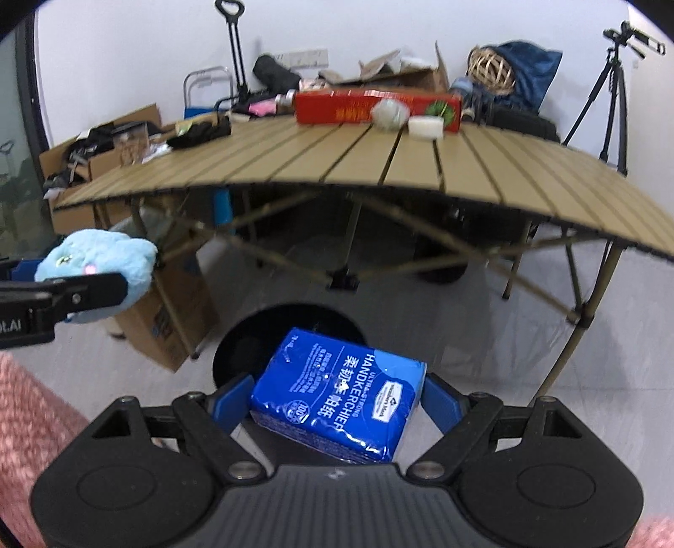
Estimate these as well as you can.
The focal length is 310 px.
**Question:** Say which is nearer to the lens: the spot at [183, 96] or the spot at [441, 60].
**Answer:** the spot at [441, 60]

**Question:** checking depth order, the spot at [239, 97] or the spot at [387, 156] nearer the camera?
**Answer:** the spot at [387, 156]

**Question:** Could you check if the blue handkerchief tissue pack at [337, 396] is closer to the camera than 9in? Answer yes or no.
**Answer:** yes

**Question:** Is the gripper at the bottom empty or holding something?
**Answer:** holding something

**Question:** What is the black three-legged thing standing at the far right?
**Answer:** a tripod

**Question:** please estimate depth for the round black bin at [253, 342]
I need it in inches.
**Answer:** around 19.6in

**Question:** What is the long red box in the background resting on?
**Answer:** the slatted folding table

